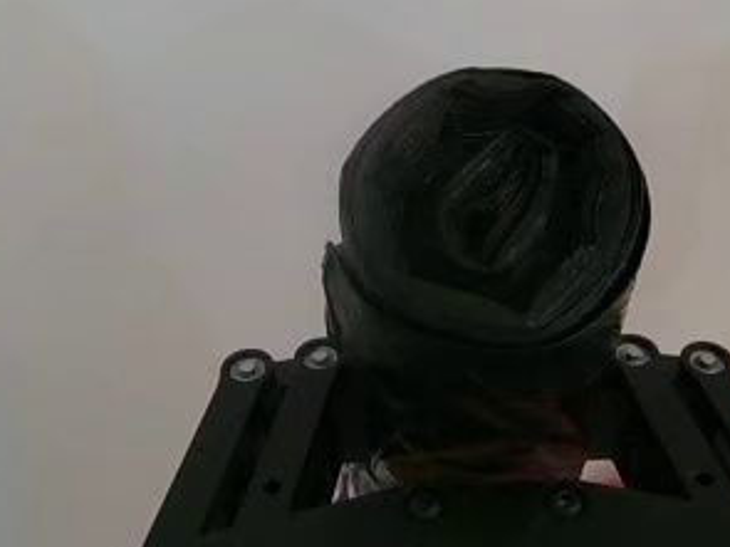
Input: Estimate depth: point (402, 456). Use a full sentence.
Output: In camera coordinates, point (402, 456) has a depth of 6.1 inches.
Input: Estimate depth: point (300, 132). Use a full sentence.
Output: In camera coordinates, point (300, 132) has a depth of 11.9 inches.
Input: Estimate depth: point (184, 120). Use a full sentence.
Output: In camera coordinates, point (184, 120) has a depth of 10.9 inches.
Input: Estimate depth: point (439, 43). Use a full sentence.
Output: In camera coordinates, point (439, 43) has a depth of 12.8 inches.
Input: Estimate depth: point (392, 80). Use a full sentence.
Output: In camera coordinates, point (392, 80) has a depth of 12.6 inches.
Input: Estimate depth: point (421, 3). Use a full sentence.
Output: In camera coordinates, point (421, 3) has a depth of 12.5 inches.
